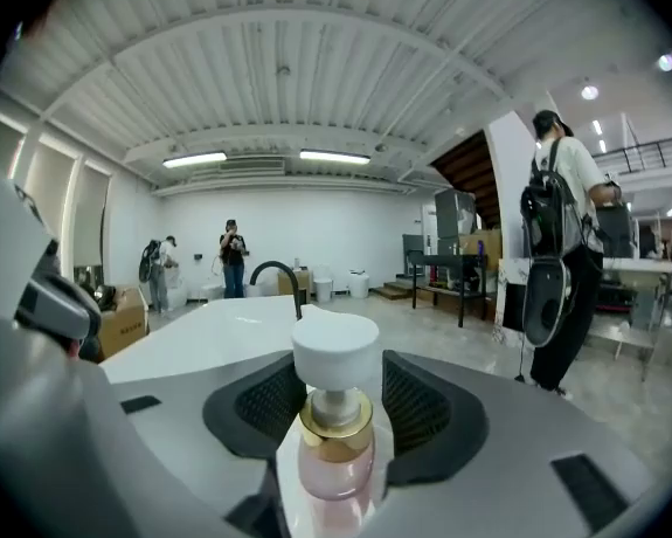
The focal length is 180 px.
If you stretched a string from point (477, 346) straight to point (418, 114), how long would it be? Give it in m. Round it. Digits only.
3.0

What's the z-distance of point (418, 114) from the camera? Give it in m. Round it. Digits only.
1.9

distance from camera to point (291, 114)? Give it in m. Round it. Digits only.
1.9

